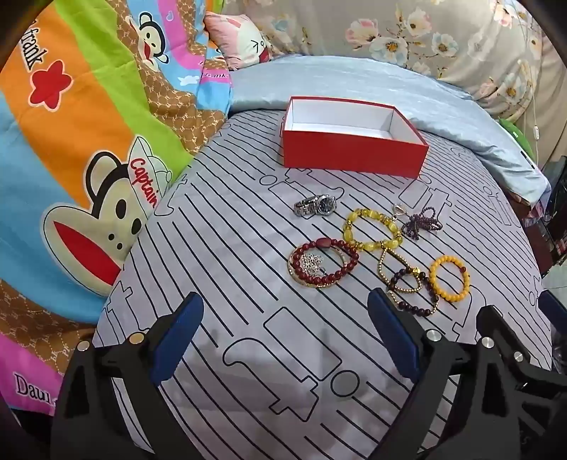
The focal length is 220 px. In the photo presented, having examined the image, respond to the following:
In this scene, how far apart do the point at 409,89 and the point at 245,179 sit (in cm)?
80.6

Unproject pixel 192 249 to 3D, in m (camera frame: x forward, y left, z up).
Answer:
(0.243, 0.108, -0.024)

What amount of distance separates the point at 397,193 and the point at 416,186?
49 millimetres

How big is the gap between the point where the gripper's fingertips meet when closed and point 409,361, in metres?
0.086

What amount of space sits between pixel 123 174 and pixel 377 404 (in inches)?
15.39

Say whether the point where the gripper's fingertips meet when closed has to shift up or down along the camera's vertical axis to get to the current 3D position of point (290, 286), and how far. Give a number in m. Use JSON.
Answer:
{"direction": "down", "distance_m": 0.022}

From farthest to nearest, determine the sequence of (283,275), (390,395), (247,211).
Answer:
(247,211)
(283,275)
(390,395)

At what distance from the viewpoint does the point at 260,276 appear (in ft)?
0.731

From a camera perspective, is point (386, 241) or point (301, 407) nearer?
point (301, 407)

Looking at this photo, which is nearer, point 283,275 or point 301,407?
point 301,407

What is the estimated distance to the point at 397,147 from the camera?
10.76 inches

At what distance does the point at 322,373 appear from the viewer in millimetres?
157

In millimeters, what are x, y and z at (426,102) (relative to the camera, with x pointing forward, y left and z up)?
(540, -497, 444)

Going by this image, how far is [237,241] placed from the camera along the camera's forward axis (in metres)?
0.250

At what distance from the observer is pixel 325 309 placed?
0.647ft

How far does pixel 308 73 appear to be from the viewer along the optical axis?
660 millimetres

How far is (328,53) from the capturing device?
35.60 inches

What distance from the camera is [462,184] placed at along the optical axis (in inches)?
12.03

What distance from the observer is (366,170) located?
1.043 feet

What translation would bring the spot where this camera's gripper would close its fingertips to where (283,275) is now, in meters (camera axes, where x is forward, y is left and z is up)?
(0.091, 0.000, -0.013)

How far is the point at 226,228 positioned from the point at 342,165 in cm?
19.6

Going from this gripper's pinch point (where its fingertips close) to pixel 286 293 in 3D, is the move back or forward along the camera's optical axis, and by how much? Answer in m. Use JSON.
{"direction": "forward", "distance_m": 0.078}

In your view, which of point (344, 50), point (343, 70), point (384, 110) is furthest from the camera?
point (344, 50)

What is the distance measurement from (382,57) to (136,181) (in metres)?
1.318

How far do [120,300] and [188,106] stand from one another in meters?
0.445

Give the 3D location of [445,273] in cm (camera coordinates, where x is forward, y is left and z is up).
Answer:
(20.8, -19.7, -5.3)
